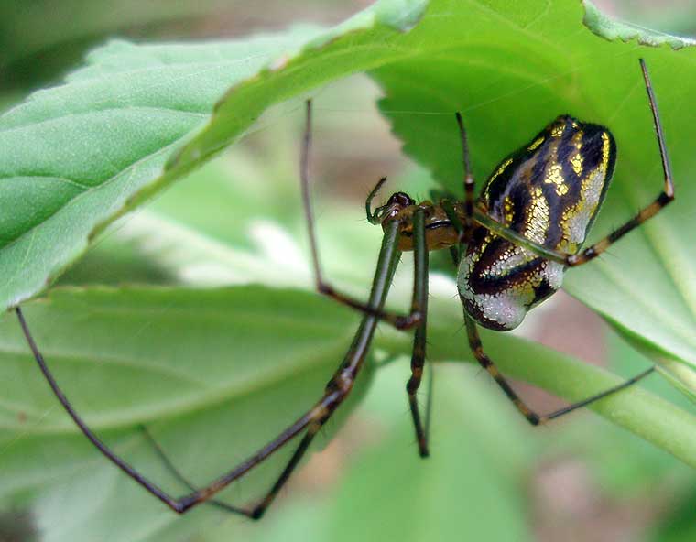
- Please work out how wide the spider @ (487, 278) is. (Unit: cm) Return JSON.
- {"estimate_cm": 2.1}
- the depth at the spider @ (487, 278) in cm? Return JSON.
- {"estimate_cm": 6.6}
